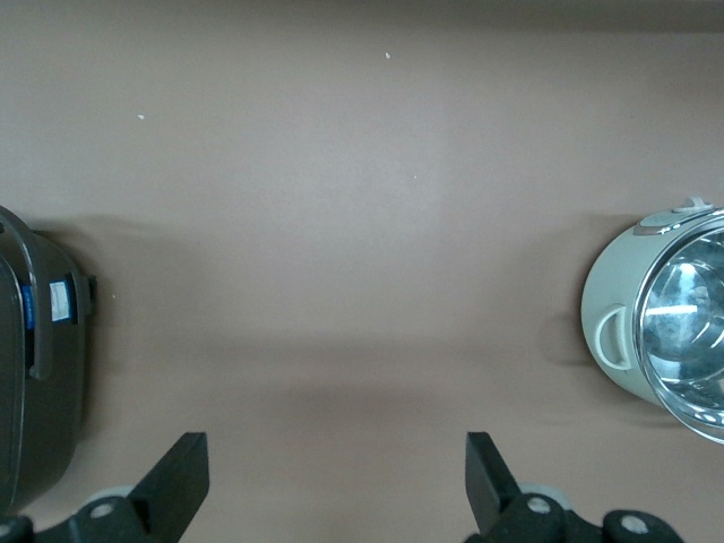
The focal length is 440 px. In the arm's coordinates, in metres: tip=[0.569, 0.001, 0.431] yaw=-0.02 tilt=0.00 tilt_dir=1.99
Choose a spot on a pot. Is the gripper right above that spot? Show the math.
Pot: pixel (611, 328)
Where the gripper would land: (359, 295)
Gap right in the image ~ 0.289 m
Gap up in the image ~ -0.031 m
Image right, in the arm's axes = (cos(yaw), sin(yaw)) = (cos(-0.02), sin(-0.02)) = (1.000, -0.020)
Image up, in the arm's axes = (-sin(yaw), cos(yaw)) = (0.020, 1.000)
Move = gap right * image right + gap up * image up = 0.289 * (1.000, -0.020) + (-0.031) * (0.020, 1.000) = (0.288, -0.037) m
Goal = tip + move = (0.569, 0.001) + (0.288, -0.037) = (0.857, -0.036) m
Length of the move = sqrt(0.288**2 + (-0.037)**2) = 0.290 m
Lined up (within 0.02 m)? 0.290 >= 0.02, so no
